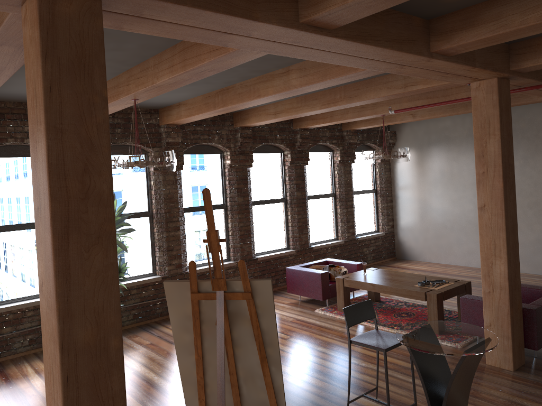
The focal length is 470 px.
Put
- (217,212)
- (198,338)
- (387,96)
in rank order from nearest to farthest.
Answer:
(198,338), (387,96), (217,212)

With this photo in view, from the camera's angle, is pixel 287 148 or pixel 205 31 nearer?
pixel 205 31

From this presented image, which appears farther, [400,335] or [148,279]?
[148,279]

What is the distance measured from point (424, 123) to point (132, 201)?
682 centimetres

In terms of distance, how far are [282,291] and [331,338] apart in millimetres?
2743

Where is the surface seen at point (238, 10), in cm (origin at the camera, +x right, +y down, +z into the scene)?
(-18, -95, 261)

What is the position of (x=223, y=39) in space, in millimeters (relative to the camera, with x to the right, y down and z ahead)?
(-303, -910, 3002)

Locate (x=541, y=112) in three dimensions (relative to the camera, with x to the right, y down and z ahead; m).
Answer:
(5.11, -1.29, 8.85)

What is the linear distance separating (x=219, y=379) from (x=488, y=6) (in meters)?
3.19

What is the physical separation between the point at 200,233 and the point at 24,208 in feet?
9.38

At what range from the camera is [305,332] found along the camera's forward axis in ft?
21.3

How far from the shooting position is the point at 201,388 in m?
3.14

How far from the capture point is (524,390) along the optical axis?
4477 mm

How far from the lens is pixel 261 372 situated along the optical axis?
9.96ft

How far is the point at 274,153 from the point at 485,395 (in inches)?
234

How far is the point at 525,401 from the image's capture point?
4.28 m

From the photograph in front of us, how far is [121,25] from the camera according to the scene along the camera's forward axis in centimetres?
263

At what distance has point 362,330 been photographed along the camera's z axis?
21.2ft

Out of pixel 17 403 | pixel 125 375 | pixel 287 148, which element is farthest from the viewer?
pixel 287 148

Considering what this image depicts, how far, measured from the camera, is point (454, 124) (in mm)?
10204

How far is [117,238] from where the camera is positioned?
6698mm

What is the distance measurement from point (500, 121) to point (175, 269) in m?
5.31

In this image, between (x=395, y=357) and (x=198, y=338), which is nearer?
(x=198, y=338)
